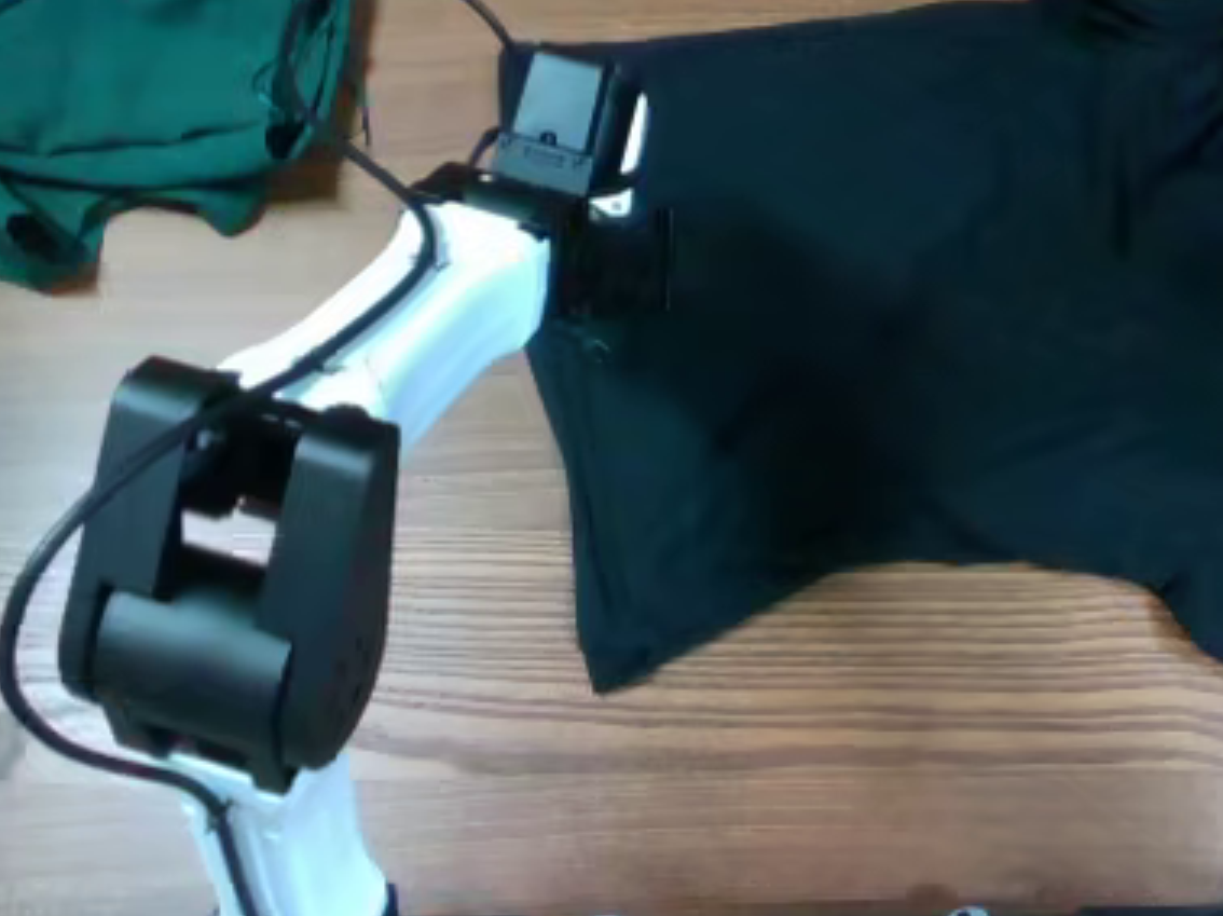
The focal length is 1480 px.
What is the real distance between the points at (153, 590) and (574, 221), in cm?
27.0
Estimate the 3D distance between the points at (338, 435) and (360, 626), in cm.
6.9
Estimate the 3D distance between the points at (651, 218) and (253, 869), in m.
0.413
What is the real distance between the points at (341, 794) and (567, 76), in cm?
34.8
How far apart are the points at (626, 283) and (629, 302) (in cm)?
1.1
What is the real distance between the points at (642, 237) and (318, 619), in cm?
40.7
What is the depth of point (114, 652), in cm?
49.1
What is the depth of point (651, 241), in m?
0.840
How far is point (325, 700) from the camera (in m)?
0.489
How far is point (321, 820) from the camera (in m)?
0.594
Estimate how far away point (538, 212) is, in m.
0.654
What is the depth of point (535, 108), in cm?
71.9
